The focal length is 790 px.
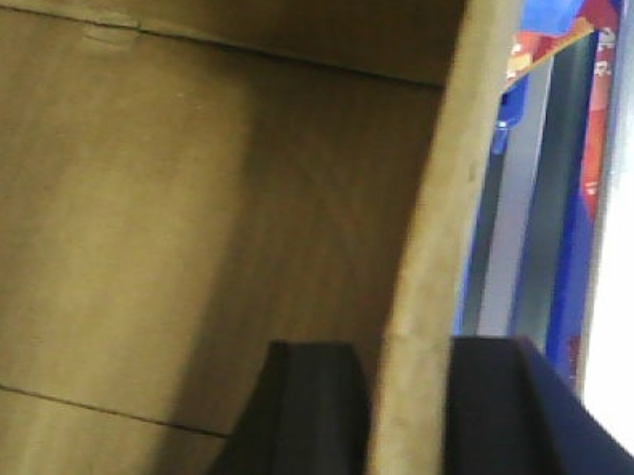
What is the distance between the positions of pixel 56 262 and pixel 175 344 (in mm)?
52

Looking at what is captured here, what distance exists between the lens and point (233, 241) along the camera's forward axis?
28.3 centimetres

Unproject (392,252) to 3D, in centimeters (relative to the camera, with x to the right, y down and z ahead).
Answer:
(2.6, 0.5, 27.6)

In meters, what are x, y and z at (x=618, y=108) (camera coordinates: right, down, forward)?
(0.120, -0.051, 0.304)

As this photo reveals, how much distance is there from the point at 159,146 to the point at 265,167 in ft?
0.132

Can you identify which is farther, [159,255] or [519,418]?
[159,255]

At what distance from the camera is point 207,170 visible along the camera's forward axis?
293 millimetres

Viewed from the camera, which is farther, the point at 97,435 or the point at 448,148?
the point at 97,435

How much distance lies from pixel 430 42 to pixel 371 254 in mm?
77

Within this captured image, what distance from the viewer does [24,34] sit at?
314 millimetres

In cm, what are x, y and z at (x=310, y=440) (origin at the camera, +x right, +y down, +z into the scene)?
(-0.1, 2.2, 8.9)

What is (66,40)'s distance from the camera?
0.312 metres

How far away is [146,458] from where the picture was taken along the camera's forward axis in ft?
0.872

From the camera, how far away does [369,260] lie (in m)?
0.276

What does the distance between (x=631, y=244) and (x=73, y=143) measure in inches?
8.10

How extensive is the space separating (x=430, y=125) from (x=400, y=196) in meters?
0.030

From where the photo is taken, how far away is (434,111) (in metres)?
0.289

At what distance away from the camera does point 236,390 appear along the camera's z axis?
26.9 centimetres

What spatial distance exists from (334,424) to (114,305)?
0.202 m

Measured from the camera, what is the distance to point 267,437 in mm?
91
